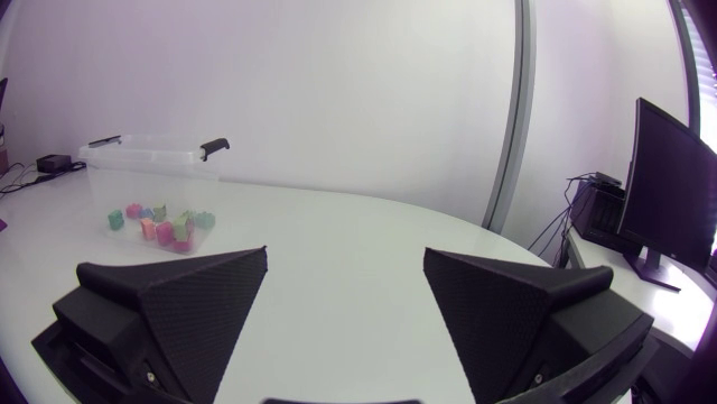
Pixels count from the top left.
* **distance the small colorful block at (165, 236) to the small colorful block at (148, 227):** 3.7 centimetres.
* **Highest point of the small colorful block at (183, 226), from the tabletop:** 7.1 centimetres.
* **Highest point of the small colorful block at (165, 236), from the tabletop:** 5.4 centimetres.
